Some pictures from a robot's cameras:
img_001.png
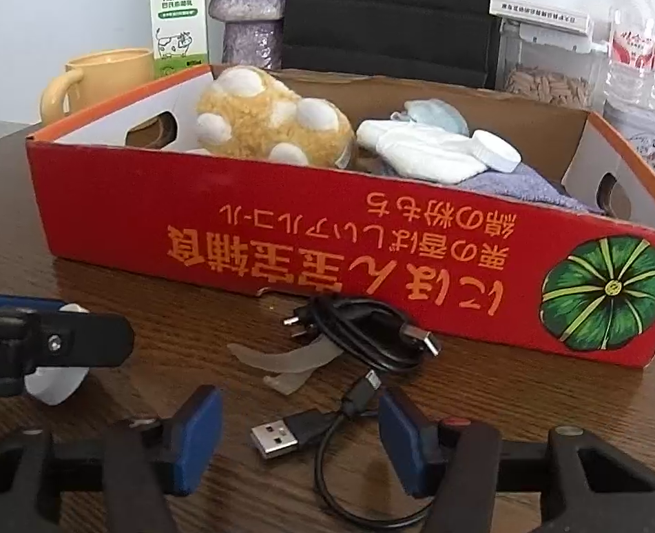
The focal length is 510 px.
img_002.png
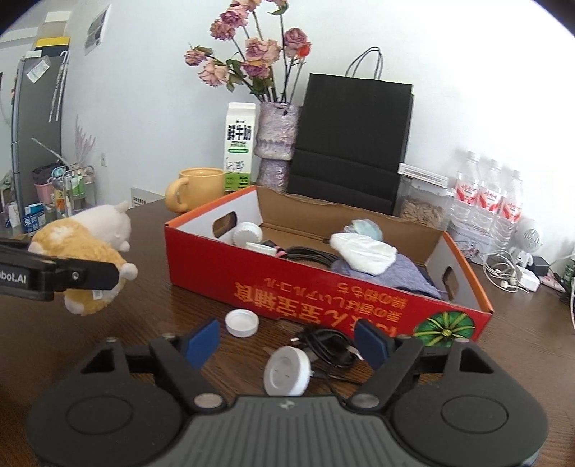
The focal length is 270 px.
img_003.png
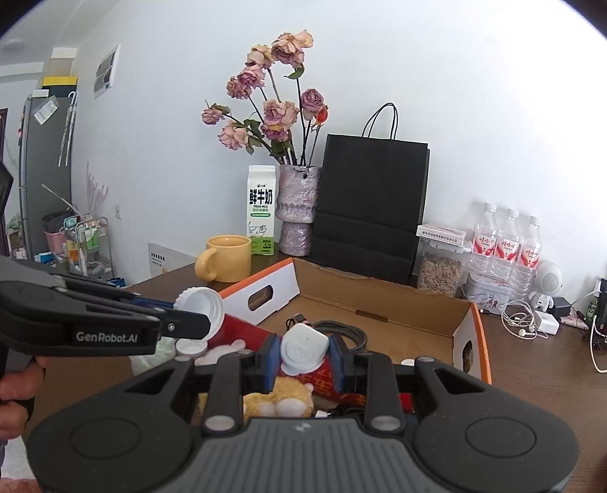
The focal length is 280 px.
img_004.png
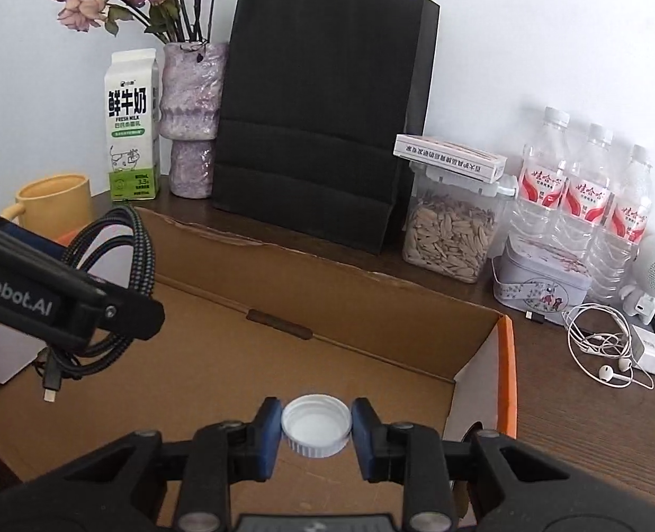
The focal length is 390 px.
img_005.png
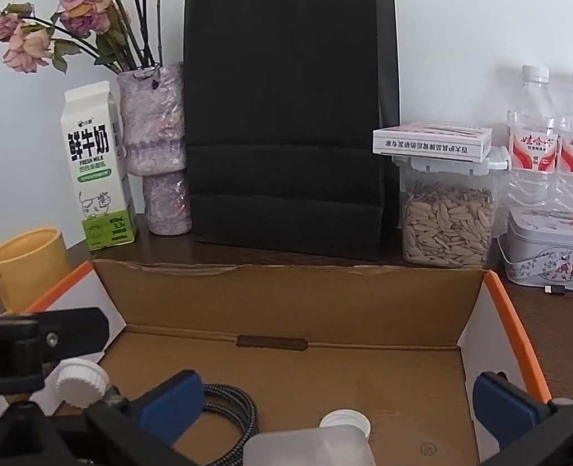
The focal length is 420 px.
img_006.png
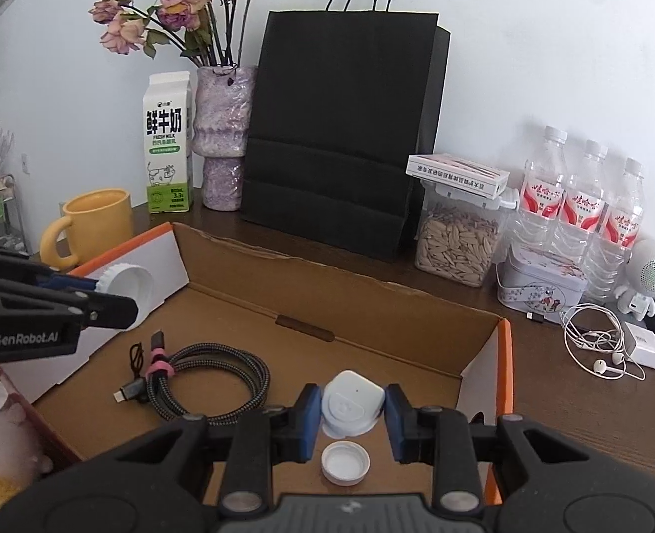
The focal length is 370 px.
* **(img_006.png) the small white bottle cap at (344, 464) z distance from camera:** 0.203 m
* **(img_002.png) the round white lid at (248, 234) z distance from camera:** 0.358 m
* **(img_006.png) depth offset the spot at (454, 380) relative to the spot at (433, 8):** -0.141 m
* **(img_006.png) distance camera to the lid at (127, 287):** 0.201 m
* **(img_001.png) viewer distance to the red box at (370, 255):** 0.212 m
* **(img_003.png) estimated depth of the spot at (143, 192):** 1.220 m
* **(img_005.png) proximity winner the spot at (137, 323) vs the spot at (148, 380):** The spot at (148, 380)
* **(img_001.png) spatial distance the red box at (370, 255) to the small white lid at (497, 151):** 0.106 m
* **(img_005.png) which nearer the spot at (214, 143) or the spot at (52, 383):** The spot at (52, 383)
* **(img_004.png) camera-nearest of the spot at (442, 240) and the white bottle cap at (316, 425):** The white bottle cap at (316, 425)
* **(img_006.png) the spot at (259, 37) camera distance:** 0.550 m
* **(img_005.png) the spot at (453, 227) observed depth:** 0.404 m
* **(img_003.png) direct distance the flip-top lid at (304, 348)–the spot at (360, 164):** 0.561 m
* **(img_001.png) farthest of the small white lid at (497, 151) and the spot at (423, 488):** The small white lid at (497, 151)
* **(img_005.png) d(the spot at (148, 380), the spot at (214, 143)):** 0.307 m
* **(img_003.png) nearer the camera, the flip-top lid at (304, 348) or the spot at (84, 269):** The flip-top lid at (304, 348)
